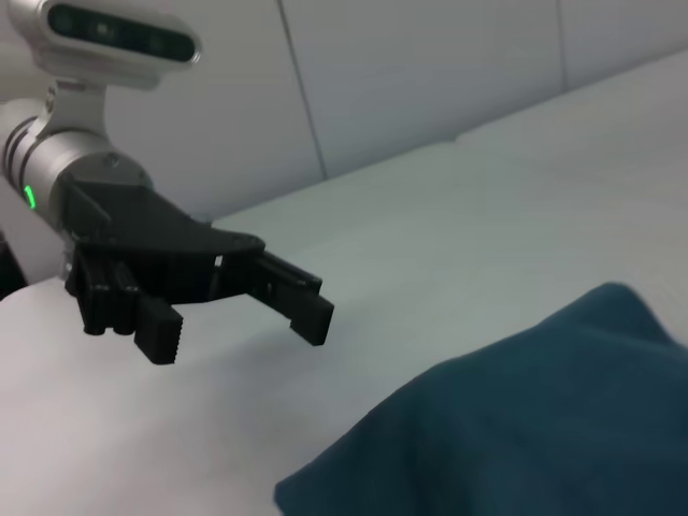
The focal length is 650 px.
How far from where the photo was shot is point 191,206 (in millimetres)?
839

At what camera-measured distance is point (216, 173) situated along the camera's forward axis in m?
0.838

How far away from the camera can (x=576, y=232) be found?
21.97 inches

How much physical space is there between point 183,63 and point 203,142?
0.459 meters

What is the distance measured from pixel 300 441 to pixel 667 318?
24.6 centimetres

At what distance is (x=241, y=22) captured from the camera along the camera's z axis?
78.9cm

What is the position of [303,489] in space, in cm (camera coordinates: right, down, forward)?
(-2.3, 11.2, 31.9)

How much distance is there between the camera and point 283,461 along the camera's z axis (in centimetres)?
38.6

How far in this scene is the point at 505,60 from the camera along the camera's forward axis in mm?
931

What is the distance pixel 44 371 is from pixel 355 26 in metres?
0.552

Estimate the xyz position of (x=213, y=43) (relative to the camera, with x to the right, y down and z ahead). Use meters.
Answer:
(-0.164, -0.259, 0.785)

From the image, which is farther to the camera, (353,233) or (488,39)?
(488,39)

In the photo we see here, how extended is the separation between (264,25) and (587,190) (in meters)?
0.432

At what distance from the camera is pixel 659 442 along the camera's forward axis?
26.8 cm

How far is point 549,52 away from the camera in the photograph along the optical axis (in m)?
0.951

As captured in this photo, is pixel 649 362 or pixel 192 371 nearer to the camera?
pixel 649 362

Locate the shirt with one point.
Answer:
[516,430]

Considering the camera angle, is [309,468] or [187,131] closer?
[309,468]
